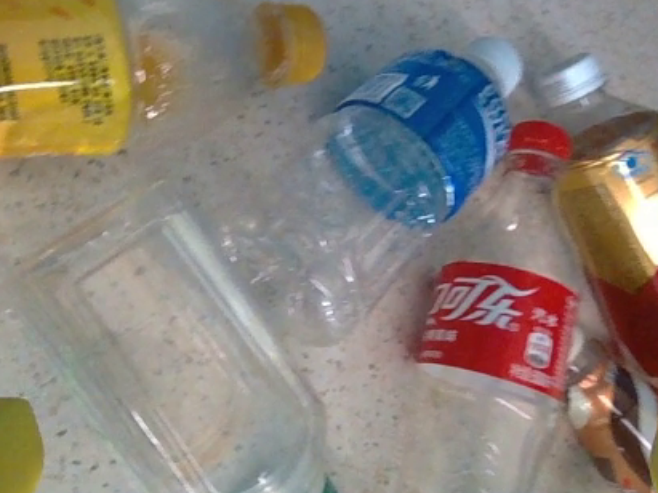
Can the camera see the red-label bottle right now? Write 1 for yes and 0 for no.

1

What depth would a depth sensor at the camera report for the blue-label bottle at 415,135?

approx. 223 millimetres

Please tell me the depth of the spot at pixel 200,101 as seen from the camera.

approx. 194 millimetres

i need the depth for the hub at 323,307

no hub in this image

